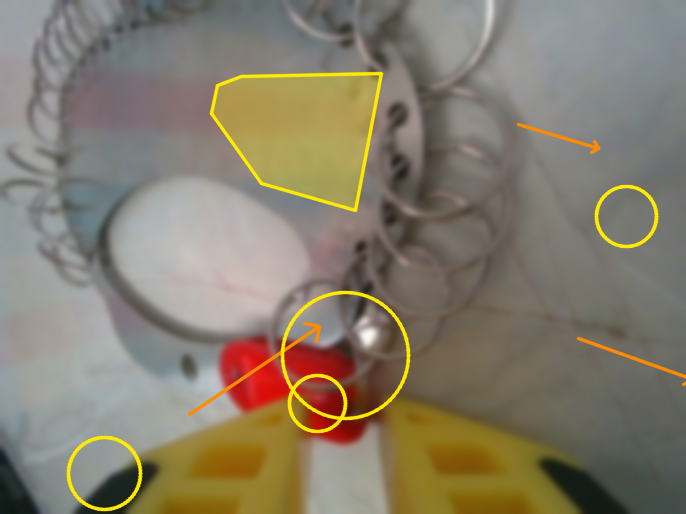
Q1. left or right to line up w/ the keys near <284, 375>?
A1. left

